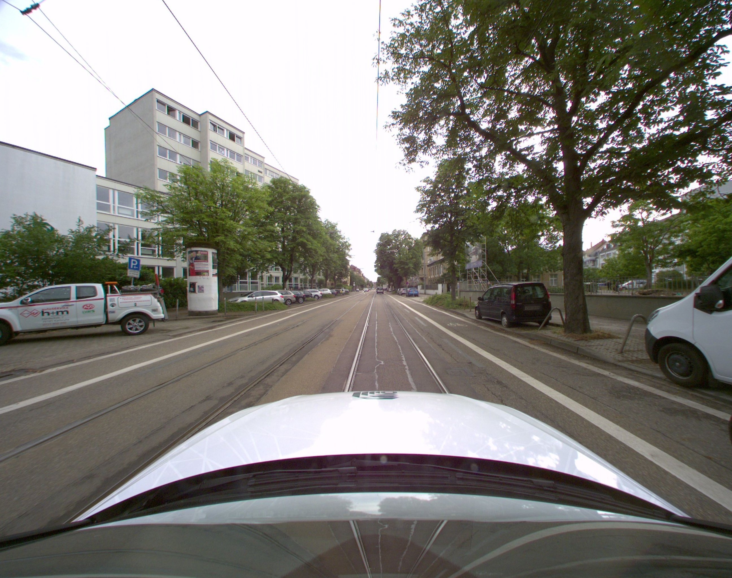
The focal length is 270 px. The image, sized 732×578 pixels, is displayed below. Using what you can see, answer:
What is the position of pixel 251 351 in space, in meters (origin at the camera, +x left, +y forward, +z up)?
(2.98, 6.83, -1.58)

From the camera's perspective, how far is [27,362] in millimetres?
6257

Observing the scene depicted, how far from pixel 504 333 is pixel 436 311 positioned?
27.2 ft

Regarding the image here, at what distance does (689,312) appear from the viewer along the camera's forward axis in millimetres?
4306

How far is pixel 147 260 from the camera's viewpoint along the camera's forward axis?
28.0 metres

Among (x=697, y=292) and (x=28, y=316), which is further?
(x=28, y=316)

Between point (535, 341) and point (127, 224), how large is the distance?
34803mm

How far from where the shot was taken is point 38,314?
8243 mm

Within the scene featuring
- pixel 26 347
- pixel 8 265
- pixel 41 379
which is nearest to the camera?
pixel 41 379

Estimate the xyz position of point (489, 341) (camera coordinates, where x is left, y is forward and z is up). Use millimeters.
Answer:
(-3419, 7891, -1532)

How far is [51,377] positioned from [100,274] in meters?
12.1

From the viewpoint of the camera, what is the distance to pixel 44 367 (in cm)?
601

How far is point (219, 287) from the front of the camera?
18948 mm

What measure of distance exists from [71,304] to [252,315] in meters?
8.52

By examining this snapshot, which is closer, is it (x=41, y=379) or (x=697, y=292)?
(x=697, y=292)

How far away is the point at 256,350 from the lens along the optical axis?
6.99 metres

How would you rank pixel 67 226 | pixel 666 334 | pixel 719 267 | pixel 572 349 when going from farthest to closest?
1. pixel 67 226
2. pixel 572 349
3. pixel 666 334
4. pixel 719 267

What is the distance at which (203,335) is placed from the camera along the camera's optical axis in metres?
10.0

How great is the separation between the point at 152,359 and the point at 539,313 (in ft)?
40.1

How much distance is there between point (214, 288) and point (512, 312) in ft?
51.7

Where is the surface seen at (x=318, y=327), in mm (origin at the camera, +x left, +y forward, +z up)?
(2112, 10923, -1596)

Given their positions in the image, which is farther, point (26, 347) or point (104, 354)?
point (26, 347)

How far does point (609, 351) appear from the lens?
20.7 ft
